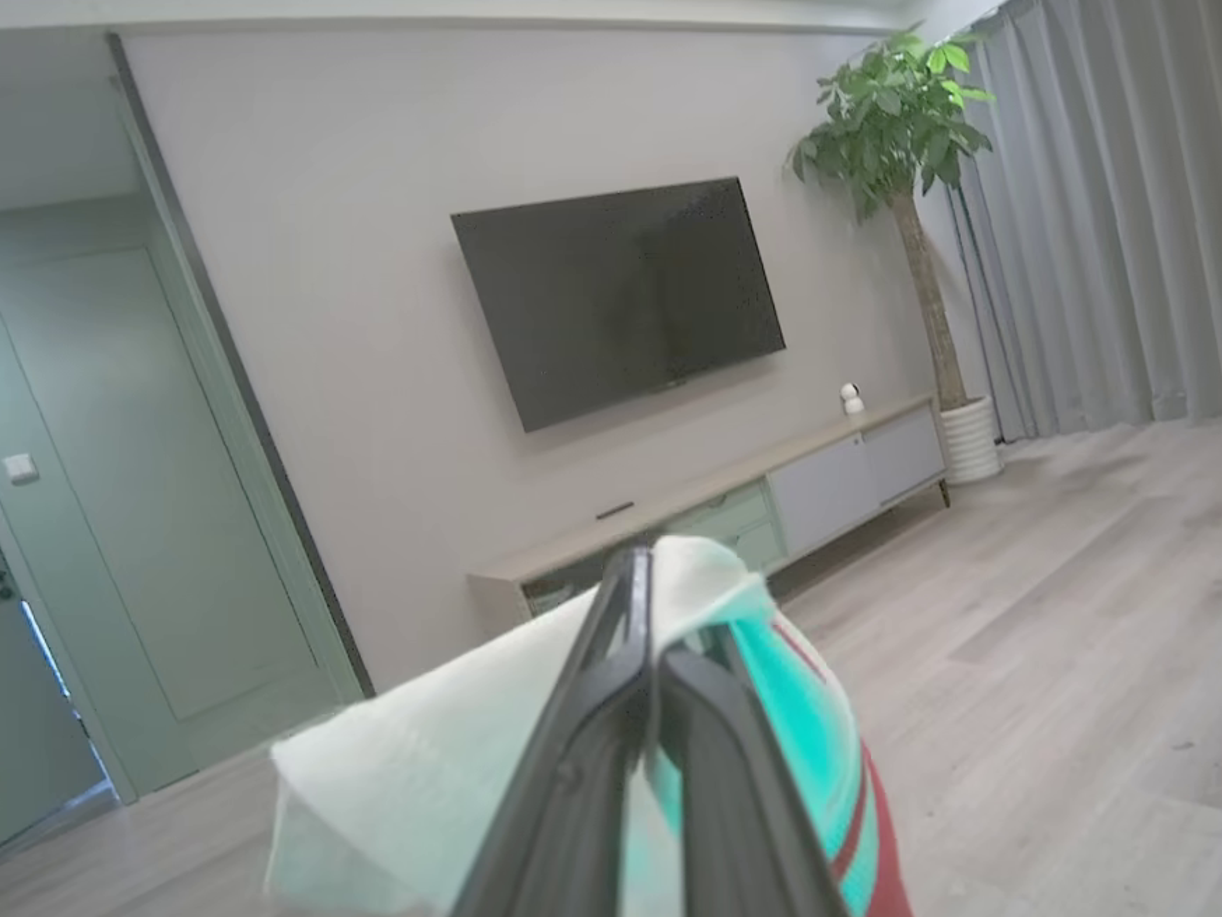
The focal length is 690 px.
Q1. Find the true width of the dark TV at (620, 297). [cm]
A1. 73.2 cm

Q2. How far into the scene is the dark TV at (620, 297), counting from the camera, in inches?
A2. 99.0 in

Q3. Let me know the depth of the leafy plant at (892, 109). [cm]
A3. 286.0 cm

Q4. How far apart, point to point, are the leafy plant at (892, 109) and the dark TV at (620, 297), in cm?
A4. 148.8 cm

